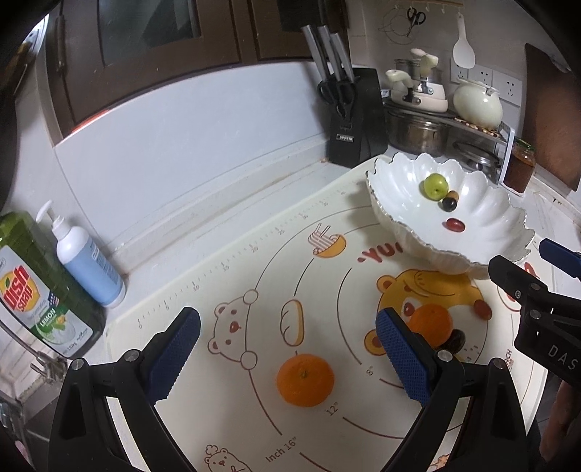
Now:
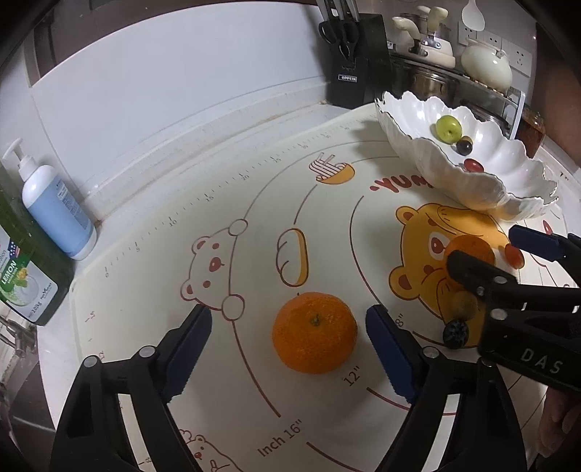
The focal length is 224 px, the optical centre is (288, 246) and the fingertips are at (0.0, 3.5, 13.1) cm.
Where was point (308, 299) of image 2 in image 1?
[300, 359]
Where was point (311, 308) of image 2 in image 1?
[302, 366]
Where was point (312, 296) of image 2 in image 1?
[303, 357]
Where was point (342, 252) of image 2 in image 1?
[330, 319]
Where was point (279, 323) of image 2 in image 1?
[281, 374]
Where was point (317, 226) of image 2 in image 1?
[312, 296]
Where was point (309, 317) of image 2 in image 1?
[300, 372]
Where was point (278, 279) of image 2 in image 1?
[281, 340]
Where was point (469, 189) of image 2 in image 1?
[438, 261]
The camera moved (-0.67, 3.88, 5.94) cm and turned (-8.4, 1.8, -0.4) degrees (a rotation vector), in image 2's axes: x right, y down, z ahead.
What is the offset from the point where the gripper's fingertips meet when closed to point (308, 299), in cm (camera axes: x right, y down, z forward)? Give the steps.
Same point in image 1: (300, 359)
Lens distortion: too large to triangulate
Depth by eye ≈ 11.7 cm
Right of the camera = (x - centre x) · depth / focal length = (308 - 288) · 11.7 / 224 = 1.0 cm
Down from the camera = (y - centre y) · depth / focal length = (299 - 246) · 11.7 / 224 = 2.8 cm
From the fingertips = (right, down, depth) - fingertips = (1.0, 2.8, 11.7) - (0.0, 3.5, 13.1) = (1.0, -0.7, -1.4) cm
Would closing now pinch that exact spot? maybe
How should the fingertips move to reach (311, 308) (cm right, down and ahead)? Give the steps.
Same point in image 1: (302, 366)
Lens distortion: too large to triangulate
Depth by eye ≈ 11.1 cm
Right of the camera = (x - centre x) · depth / focal length = (311 - 288) · 11.1 / 224 = 1.1 cm
Down from the camera = (y - centre y) · depth / focal length = (308 - 246) · 11.1 / 224 = 3.1 cm
From the fingertips = (right, down, depth) - fingertips = (1.1, 3.1, 11.1) - (0.0, 3.5, 13.1) = (1.1, -0.4, -2.0) cm
Would closing now pinch that exact spot? yes
